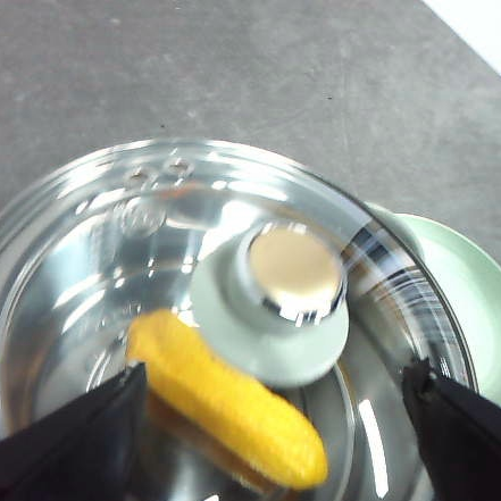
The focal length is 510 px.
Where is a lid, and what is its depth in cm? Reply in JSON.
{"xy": [105, 243], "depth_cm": 28.2}
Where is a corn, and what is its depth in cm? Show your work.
Pixel: (220, 398)
Endpoints: (130, 326), (325, 478)
Size in pixels = sqrt((325 - 130)^2 + (478 - 326)^2) = 247 px
Actual size: about 13.6 cm
Distance from the camera = focal length * actual size / size in pixels = 510 * 13.6 / 247 = 28.1 cm
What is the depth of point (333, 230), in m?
0.32
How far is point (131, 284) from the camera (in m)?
0.31
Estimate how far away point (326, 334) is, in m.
0.21
